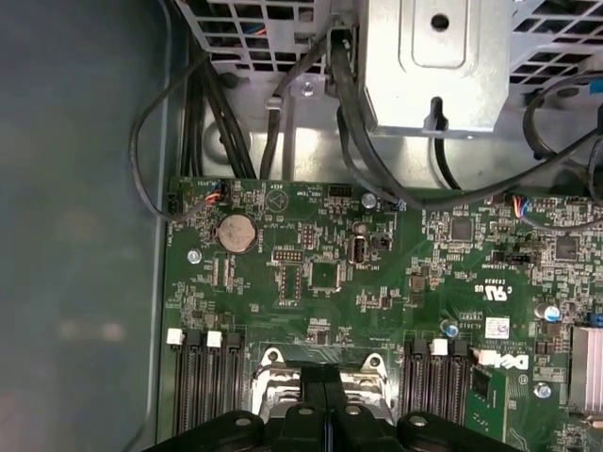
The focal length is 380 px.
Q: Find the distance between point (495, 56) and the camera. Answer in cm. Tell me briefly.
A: Point (495, 56) lies at roughly 12 cm from the camera.
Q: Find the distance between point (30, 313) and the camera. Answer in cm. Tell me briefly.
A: Point (30, 313) lies at roughly 11 cm from the camera.
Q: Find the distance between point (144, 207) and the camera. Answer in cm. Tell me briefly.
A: Point (144, 207) lies at roughly 18 cm from the camera.
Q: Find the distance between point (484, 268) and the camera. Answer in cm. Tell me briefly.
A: Point (484, 268) lies at roughly 20 cm from the camera.
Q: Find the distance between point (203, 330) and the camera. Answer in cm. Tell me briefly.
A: Point (203, 330) lies at roughly 20 cm from the camera.
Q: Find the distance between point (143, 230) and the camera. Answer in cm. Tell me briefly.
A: Point (143, 230) lies at roughly 18 cm from the camera.
